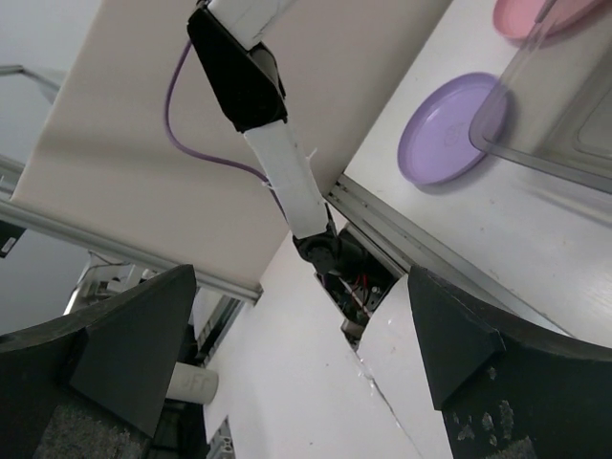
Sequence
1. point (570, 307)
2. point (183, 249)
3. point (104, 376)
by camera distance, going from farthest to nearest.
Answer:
point (183, 249)
point (570, 307)
point (104, 376)

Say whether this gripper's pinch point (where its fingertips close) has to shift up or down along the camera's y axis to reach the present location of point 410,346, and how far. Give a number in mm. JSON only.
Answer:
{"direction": "down", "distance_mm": 142}

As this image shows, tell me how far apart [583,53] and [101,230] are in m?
0.86

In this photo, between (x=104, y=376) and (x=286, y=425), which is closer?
(x=104, y=376)

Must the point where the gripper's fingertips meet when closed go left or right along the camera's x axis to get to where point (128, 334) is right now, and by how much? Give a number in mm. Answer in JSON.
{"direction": "left", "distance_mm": 43}

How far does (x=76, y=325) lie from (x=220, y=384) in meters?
0.92

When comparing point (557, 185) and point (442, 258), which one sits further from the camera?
point (442, 258)

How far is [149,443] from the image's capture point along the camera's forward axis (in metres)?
0.11

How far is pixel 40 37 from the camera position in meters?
1.51

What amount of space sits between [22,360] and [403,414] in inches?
19.51

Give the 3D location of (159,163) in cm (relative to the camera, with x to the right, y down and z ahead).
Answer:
(-31.4, -12.9, 75.5)

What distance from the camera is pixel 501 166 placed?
0.51 m

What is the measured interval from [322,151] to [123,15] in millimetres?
462

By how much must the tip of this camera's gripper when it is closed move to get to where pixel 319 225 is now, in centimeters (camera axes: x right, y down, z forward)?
(1.4, -2.1, 39.4)

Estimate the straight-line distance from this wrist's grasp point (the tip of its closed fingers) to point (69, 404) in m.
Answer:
0.09

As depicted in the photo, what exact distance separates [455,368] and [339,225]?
67.5 cm

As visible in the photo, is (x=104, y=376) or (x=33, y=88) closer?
(x=104, y=376)

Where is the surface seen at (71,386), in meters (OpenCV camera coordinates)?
(-0.049, 0.032, 0.075)

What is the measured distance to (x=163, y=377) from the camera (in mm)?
121

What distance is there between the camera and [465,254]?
499 mm

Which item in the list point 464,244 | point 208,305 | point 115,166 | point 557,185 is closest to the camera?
point 557,185

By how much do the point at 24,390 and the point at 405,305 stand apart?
0.51 m

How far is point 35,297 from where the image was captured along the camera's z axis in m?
2.07

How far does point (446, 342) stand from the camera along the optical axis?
0.11m

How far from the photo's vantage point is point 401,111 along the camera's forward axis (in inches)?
29.77

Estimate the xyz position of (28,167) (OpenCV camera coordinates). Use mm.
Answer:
(-519, -107, 672)

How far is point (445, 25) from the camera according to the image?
750mm
